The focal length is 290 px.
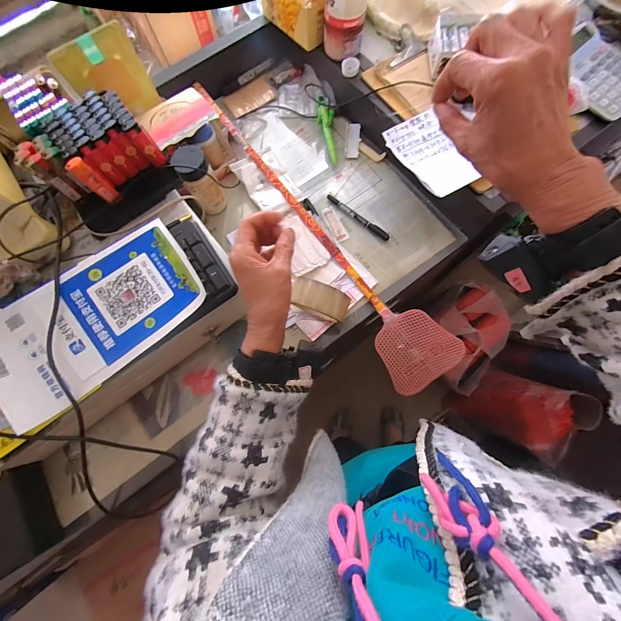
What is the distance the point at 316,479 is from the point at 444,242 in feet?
1.415

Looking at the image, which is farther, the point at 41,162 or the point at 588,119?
the point at 588,119

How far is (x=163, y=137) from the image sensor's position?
48.5cm

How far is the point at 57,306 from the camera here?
36.4 centimetres

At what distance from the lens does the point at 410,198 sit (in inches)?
21.52

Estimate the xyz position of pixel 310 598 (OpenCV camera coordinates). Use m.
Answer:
(0.000, 0.172, 0.175)

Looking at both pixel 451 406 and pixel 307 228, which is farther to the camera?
pixel 451 406

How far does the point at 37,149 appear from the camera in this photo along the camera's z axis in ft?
1.196

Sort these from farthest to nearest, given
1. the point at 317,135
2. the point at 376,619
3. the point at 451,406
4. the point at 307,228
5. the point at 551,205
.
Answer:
the point at 451,406
the point at 317,135
the point at 307,228
the point at 551,205
the point at 376,619

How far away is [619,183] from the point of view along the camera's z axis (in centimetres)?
138.4

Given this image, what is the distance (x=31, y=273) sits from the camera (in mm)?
377

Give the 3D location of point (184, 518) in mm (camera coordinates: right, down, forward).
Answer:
(-115, 190, 267)

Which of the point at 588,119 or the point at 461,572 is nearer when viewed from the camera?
the point at 461,572

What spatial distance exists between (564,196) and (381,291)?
309 millimetres

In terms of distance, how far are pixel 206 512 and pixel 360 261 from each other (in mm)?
415

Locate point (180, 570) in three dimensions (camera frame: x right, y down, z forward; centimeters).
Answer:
(-10.0, 20.0, 22.5)

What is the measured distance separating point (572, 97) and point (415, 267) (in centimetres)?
33.5

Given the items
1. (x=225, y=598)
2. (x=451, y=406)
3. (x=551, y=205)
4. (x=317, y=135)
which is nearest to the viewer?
(x=225, y=598)

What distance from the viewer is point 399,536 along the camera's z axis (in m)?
0.203

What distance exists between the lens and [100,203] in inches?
17.30

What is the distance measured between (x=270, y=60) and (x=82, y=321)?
2.073 ft

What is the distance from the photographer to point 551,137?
20.2 centimetres

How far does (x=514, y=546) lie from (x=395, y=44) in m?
0.733
